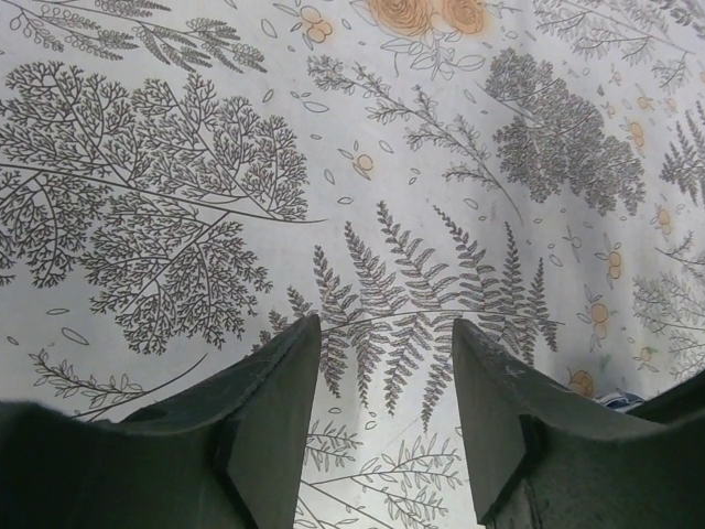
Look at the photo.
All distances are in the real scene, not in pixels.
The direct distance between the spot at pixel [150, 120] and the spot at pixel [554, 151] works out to 20.7 centimetres.
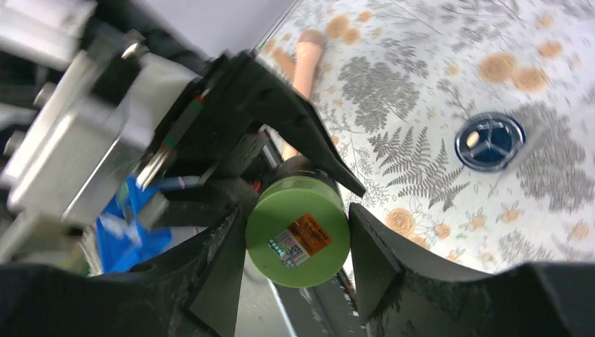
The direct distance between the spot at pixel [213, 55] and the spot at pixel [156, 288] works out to 76.0 centimetres.
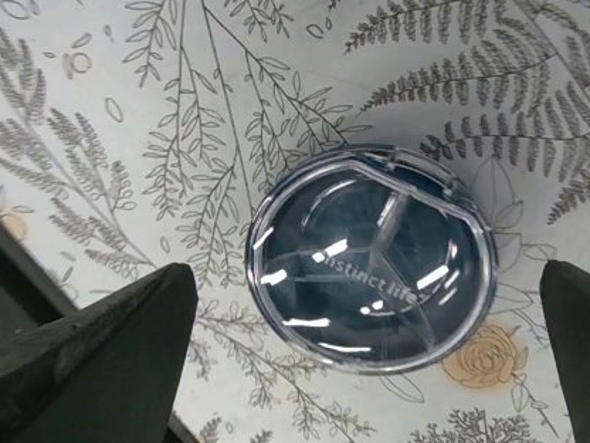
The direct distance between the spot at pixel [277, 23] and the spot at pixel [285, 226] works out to 5.8 centimetres.
